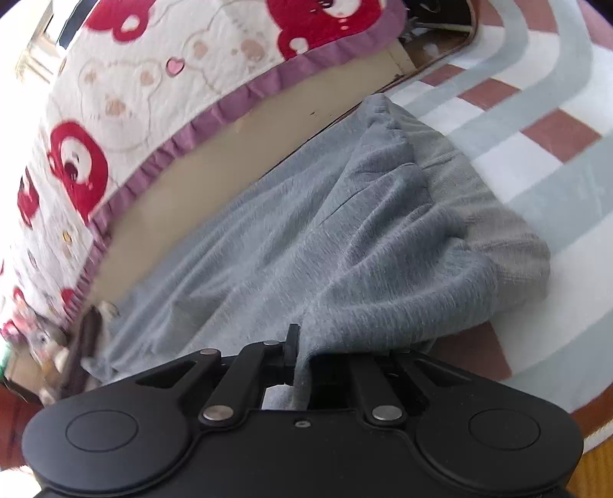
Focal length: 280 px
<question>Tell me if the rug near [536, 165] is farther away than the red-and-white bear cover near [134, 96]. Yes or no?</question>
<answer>no</answer>
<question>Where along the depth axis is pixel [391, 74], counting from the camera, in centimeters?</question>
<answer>42.8</answer>
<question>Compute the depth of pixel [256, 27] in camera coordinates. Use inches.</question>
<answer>13.7</answer>
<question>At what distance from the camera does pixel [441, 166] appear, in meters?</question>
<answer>0.234</answer>
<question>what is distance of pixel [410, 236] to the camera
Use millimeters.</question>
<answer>133</answer>
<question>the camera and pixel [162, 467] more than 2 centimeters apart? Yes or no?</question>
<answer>yes</answer>
